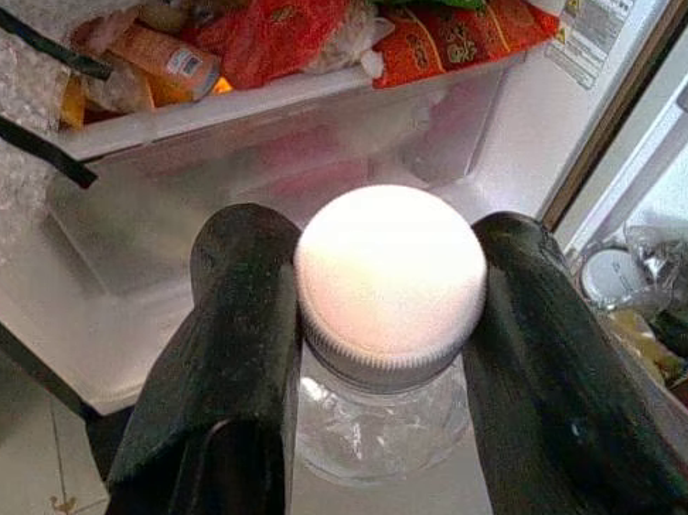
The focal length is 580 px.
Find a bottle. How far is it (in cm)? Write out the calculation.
Pixel: (384, 338)
Endpoints: (306, 335), (467, 335)
Apparent size = 467 - 306 = 161 px
Real size: about 2.2 cm
Depth = focal length * real size / apparent size = 580 * 2.2 / 161 = 7.9 cm
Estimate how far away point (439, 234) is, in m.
0.09
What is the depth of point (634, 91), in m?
0.55
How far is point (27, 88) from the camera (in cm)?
30.9
